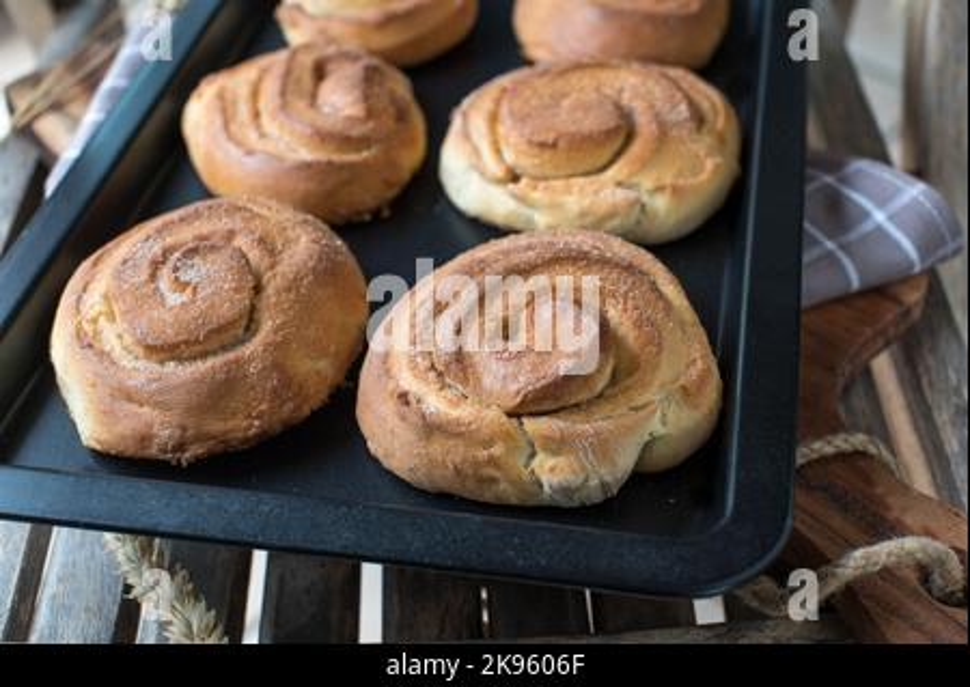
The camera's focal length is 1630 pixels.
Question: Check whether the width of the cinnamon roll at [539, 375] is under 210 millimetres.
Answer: yes

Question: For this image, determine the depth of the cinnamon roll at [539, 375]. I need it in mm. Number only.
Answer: 499

